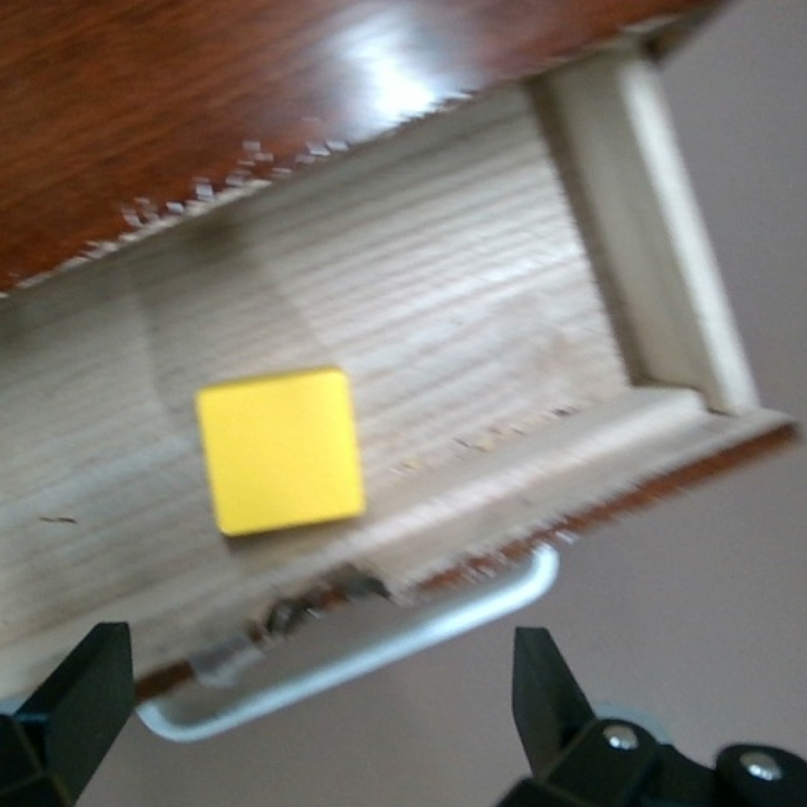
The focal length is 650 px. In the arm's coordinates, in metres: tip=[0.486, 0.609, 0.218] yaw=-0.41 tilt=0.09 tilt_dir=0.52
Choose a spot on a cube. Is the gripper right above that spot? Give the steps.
Cube: pixel (281, 453)
Spot straight below the gripper: (329, 579)
Gap right in the picture ≈ -0.016 m
Gap up in the picture ≈ 0.042 m
Picture right, in the arm's axes = (cos(yaw), sin(yaw)) = (cos(-0.41), sin(-0.41)) = (0.917, -0.399)
Picture up, in the arm's axes = (-sin(yaw), cos(yaw)) = (0.399, 0.917)
Move = gap right × picture right + gap up × picture up = -0.016 × (0.917, -0.399) + 0.042 × (0.399, 0.917) = (0.002, 0.045) m
Goal = tip + move = (0.486, 0.609) + (0.002, 0.045) = (0.488, 0.654) m
Length of the move = √(0.002² + 0.045²) = 0.045 m
Lined up (within 0.02 m)? 0.045 ≥ 0.02, so no
